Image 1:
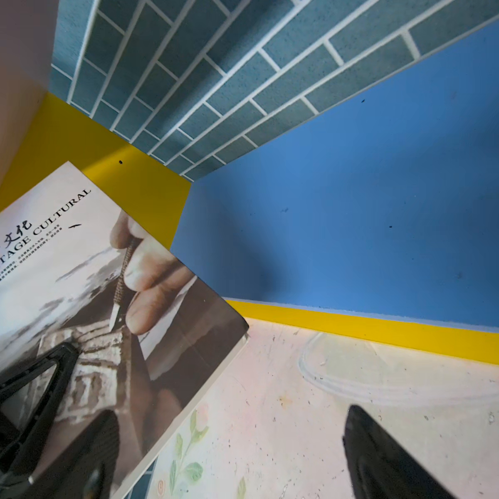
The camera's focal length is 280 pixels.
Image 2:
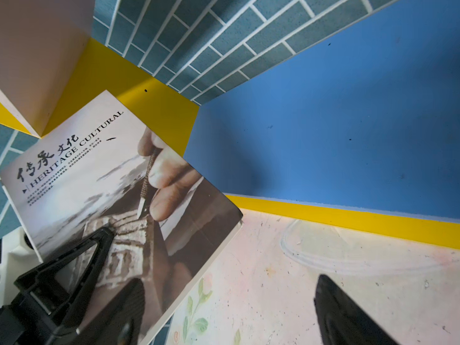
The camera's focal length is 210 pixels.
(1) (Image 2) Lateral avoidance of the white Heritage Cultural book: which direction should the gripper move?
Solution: Right.
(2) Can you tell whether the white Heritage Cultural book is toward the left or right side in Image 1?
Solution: Left.
